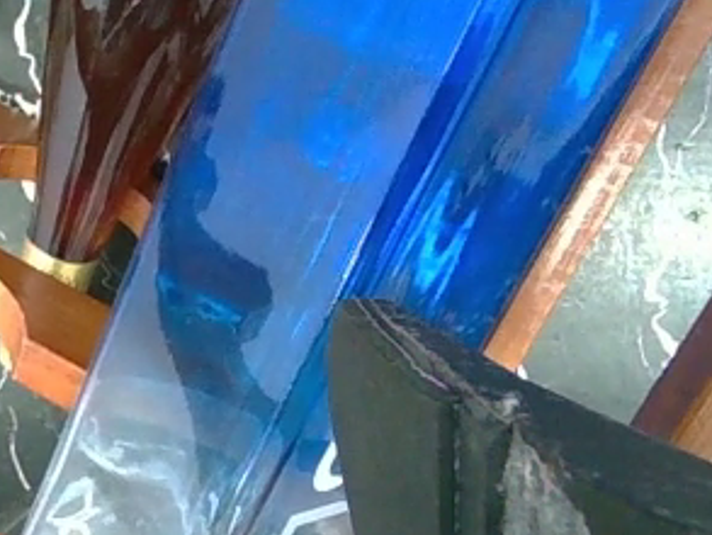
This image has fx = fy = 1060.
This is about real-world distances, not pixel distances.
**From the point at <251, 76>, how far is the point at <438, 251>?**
Roughly 48 mm in a straight line.

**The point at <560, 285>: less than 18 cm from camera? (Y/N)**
N.

